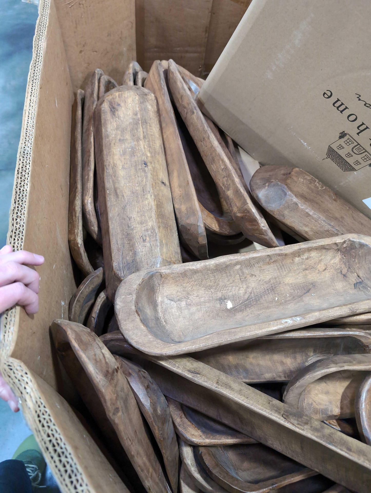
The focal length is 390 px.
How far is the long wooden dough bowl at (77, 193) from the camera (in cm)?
63.8
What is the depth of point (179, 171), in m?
0.64
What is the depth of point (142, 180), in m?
0.60
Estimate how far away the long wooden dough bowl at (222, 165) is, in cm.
62.2
